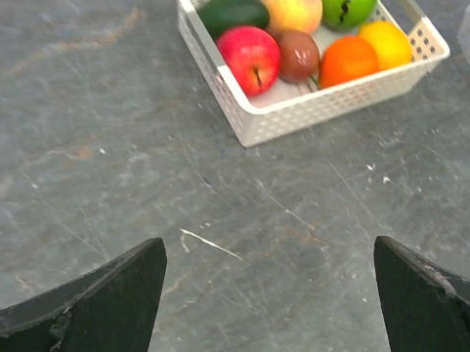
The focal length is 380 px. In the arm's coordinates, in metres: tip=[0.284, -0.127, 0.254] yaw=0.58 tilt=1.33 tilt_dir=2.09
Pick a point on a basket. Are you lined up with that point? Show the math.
Basket: pixel (288, 108)
Spot straight below the gripper: (211, 323)
Offset right in the picture ~ 0.061 m
Offset up in the picture ~ 0.205 m
Picture right, in the arm's axes = (cos(yaw), sin(yaw)) = (cos(0.58), sin(0.58)) = (0.836, 0.548)
Picture up, in the arm's axes = (-sin(yaw), cos(yaw)) = (-0.548, 0.836)
Move = offset right * picture right + offset up * picture up = 0.061 * (0.836, 0.548) + 0.205 * (-0.548, 0.836) = (-0.061, 0.205) m
Goal = tip + move = (0.284, -0.127) + (-0.061, 0.205) = (0.223, 0.078) m
Distance to move = sqrt((-0.061)**2 + 0.205**2) = 0.214 m
Lined up (within 0.02 m)? 0.214 >= 0.02, so no
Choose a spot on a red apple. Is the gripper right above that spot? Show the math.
Red apple: pixel (249, 49)
Spot straight below the gripper: (211, 323)
Offset right in the picture ~ 0.018 m
Offset up in the picture ~ 0.275 m
Picture right, in the arm's axes = (cos(yaw), sin(yaw)) = (cos(0.58), sin(0.58)) = (0.836, 0.548)
Picture up, in the arm's axes = (-sin(yaw), cos(yaw)) = (-0.548, 0.836)
Move = offset right * picture right + offset up * picture up = 0.018 * (0.836, 0.548) + 0.275 * (-0.548, 0.836) = (-0.136, 0.240) m
Goal = tip + move = (0.284, -0.127) + (-0.136, 0.240) = (0.148, 0.113) m
Distance to move = sqrt((-0.136)**2 + 0.240**2) = 0.276 m
Lined up (within 0.02 m)? 0.276 >= 0.02, so no
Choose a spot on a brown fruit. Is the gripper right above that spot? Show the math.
Brown fruit: pixel (297, 45)
Spot straight below the gripper: (211, 323)
Offset right in the picture ~ 0.079 m
Offset up in the picture ~ 0.312 m
Picture right, in the arm's axes = (cos(yaw), sin(yaw)) = (cos(0.58), sin(0.58)) = (0.836, 0.548)
Picture up, in the arm's axes = (-sin(yaw), cos(yaw)) = (-0.548, 0.836)
Move = offset right * picture right + offset up * picture up = 0.079 * (0.836, 0.548) + 0.312 * (-0.548, 0.836) = (-0.105, 0.304) m
Goal = tip + move = (0.284, -0.127) + (-0.105, 0.304) = (0.179, 0.177) m
Distance to move = sqrt((-0.105)**2 + 0.304**2) = 0.322 m
Lined up (within 0.02 m)? 0.322 >= 0.02, so no
